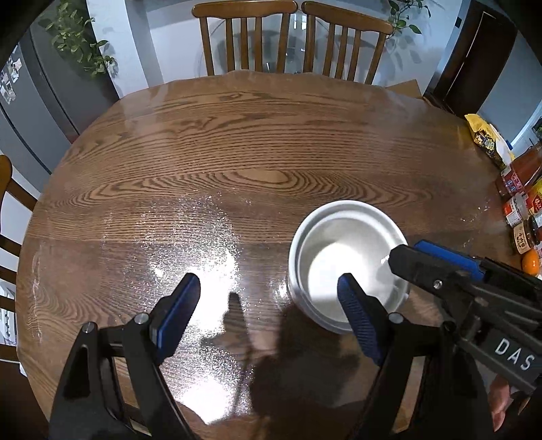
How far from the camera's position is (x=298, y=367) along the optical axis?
0.139 metres

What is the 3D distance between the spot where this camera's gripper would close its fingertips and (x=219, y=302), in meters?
0.062

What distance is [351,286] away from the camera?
0.097 metres

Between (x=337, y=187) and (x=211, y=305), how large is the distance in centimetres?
17.0

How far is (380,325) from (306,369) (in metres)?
0.107

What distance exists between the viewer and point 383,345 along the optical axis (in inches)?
2.37

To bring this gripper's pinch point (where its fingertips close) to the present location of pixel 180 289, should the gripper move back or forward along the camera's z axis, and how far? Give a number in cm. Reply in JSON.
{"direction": "back", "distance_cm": 3.6}

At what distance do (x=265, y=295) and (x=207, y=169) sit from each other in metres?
0.146

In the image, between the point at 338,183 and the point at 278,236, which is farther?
the point at 338,183

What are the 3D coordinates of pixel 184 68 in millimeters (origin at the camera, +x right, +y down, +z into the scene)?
(-518, -903, 897)

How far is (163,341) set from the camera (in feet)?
0.212

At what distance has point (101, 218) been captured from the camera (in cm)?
18.6

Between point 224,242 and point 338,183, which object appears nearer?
point 224,242

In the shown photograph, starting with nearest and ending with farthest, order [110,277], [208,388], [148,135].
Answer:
[208,388] → [110,277] → [148,135]

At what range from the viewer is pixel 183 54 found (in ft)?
2.649

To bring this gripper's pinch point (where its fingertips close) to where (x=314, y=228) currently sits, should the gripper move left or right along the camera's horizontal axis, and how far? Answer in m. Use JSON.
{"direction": "right", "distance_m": 0.027}

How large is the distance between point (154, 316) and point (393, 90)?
5.035 ft

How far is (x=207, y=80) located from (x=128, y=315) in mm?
389

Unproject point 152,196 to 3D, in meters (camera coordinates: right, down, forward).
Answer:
(-0.132, -0.028, 0.200)

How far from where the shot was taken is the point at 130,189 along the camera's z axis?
8.01 inches

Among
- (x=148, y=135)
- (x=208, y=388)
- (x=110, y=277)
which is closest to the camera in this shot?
(x=208, y=388)

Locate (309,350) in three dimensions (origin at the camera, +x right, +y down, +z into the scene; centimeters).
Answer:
(3.1, 10.6, 14.5)

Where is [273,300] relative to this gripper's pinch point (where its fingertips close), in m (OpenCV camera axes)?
(0.001, 0.030, 0.033)

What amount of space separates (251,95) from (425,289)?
0.325 metres

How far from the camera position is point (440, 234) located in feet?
0.639

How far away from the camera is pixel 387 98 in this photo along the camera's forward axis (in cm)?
31.4
